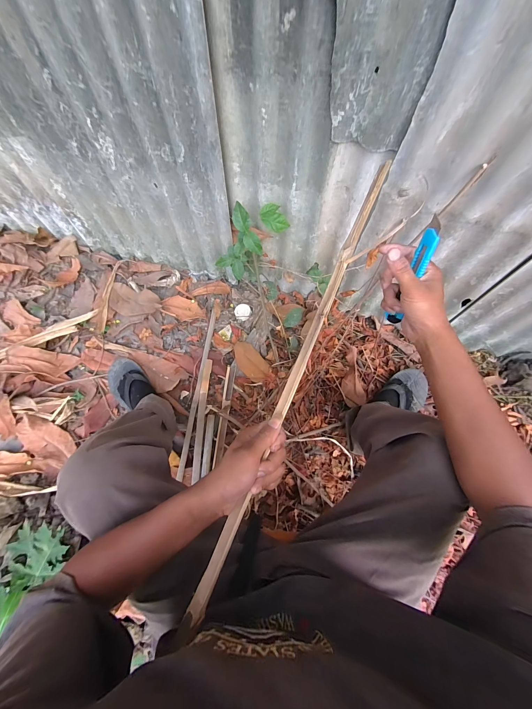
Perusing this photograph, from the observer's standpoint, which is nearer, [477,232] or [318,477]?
[477,232]

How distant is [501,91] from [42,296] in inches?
52.64

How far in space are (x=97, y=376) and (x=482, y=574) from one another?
39.42 inches

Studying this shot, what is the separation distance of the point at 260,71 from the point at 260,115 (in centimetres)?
6.1

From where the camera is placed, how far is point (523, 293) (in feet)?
2.16

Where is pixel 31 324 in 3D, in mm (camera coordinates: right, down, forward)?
(-819, -104, 934)

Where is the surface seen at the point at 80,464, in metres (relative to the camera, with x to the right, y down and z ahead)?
(-0.266, 0.158, 0.383)

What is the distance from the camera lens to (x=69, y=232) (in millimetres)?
1017

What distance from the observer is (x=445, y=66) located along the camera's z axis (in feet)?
1.27

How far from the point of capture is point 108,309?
94.1 centimetres

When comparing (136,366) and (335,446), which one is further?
(136,366)

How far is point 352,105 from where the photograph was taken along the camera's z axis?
1.516ft

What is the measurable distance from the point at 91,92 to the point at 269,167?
0.38m

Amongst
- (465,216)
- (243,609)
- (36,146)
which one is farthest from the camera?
(36,146)

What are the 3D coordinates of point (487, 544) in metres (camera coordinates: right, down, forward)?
(0.243, 0.208, 0.293)

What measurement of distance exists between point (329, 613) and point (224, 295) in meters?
0.85

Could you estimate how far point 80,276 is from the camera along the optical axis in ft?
3.29

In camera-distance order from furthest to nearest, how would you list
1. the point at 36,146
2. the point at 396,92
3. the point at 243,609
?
the point at 36,146, the point at 396,92, the point at 243,609

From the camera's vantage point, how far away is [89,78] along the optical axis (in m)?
0.51

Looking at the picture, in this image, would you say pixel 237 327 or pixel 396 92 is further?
pixel 237 327

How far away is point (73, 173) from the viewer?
733 mm

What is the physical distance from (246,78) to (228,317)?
23.06 inches

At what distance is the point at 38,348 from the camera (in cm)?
90.0
